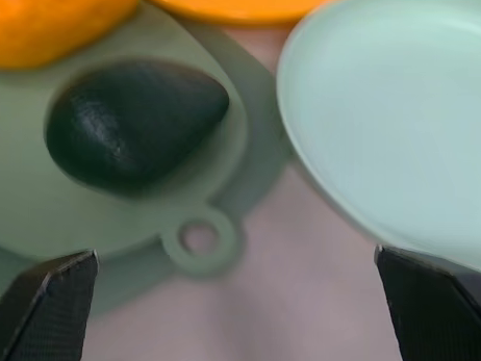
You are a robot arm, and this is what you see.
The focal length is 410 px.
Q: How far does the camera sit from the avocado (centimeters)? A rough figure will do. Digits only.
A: 17
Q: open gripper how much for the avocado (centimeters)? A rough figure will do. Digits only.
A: 6
